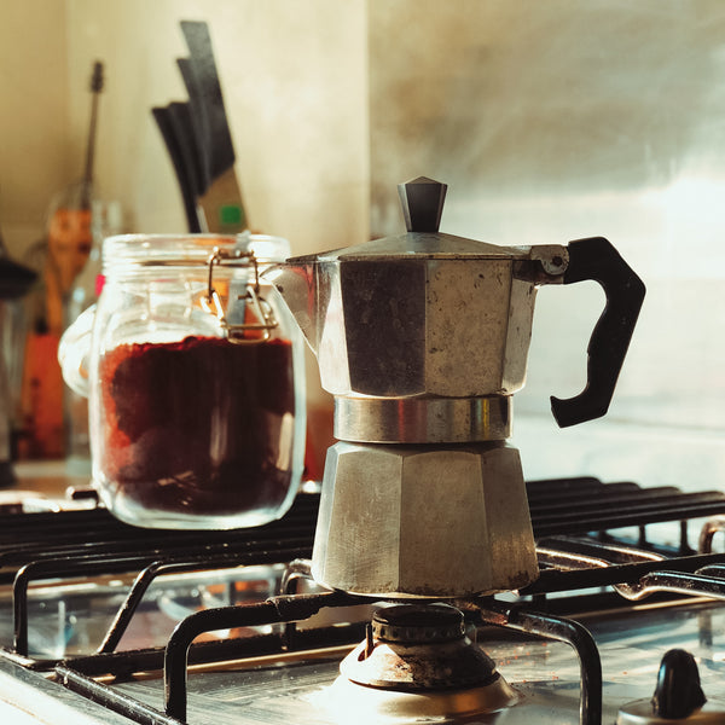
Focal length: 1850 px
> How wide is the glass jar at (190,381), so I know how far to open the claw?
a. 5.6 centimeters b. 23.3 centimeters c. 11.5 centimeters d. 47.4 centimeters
c. 11.5 centimeters
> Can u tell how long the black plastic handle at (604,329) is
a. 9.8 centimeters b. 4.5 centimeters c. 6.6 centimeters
c. 6.6 centimeters
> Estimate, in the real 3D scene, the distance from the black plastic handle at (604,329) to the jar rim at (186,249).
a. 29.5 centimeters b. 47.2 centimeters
a. 29.5 centimeters
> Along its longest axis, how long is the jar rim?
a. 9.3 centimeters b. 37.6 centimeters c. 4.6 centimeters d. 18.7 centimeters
a. 9.3 centimeters
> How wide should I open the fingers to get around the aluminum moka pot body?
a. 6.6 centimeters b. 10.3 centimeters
b. 10.3 centimeters
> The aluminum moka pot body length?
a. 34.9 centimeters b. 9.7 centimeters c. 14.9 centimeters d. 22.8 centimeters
c. 14.9 centimeters
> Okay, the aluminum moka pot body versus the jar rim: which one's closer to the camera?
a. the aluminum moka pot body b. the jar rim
a. the aluminum moka pot body
